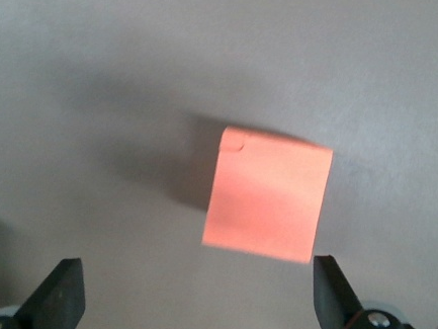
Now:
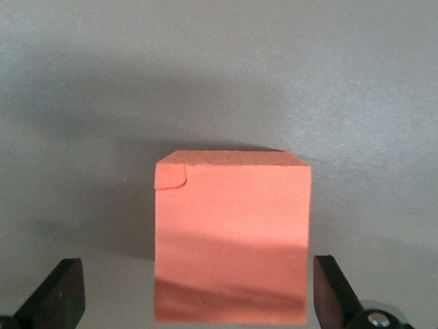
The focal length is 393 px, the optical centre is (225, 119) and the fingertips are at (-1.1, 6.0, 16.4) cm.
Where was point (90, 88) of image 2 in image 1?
[169, 68]
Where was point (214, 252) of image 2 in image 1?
[254, 202]
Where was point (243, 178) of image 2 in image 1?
[283, 152]
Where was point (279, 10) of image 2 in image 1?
[325, 32]
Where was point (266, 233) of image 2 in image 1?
[292, 195]
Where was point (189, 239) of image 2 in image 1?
[238, 189]
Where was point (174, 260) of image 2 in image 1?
[224, 202]
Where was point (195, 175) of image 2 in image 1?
[250, 143]
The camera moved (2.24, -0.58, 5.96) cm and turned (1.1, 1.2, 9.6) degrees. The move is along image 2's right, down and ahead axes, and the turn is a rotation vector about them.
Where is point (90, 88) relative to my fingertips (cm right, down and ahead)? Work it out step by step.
Match in image 1: (169, 68)
Lens distortion: small
Corrected for the turn = (169, 68) rotated by (-1.1, -1.2, -9.6) degrees = (154, 86)
Disparity in x = 154 - 90 = 64 px
Pixels from centre = 154 - 225 = -71 px
Depth = (focal length * move right - pixels from centre * move ahead) / disparity = (393 * 2.24 - (-71) * 5.96) / 64 = (880.32 - (-423.16)) / 64 = 1303.48 / 64 = 20.4 cm
Right of the camera = (x - centre x) * depth / focal length = (90 - 225) * 20.4 / 393 = -7.0 cm
Down from the camera = (y - centre y) * depth / focal length = (88 - 119) * 20.4 / 393 = -1.6 cm
Offset = (right, down, depth) - fingertips = (-7.0, -1.6, 20.4) - (-1.1, 6.0, 16.4) = (-5.9, -7.6, 4.0) cm
Between the fingers? no
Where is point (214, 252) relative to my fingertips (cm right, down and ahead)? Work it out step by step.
Match in image 1: (254, 202)
Lens distortion: small
Corrected for the turn = (254, 202) rotated by (-1.1, -1.2, -9.6) degrees = (260, 204)
Disparity in y = 204 - 252 = -48 px
Pixels from centre = 204 - 119 = 85 px
Depth = (focal length * move down - pixels from centre * move ahead) / disparity = (393 * (-0.58) - 85 * 5.96) / (-48) = (-227.94 - 506.6) / (-48) = -734.54 / (-48) = 15.3 cm
Right of the camera = (x - centre x) * depth / focal length = (214 - 225) * 15.3 / 393 = -0.4 cm
Down from the camera = (y - centre y) * depth / focal length = (252 - 119) * 15.3 / 393 = 5.2 cm
Offset = (right, down, depth) - fingertips = (-0.4, 5.2, 15.3) - (-1.1, 6.0, 16.4) = (0.7, -0.8, -1.1) cm
Between the fingers? yes
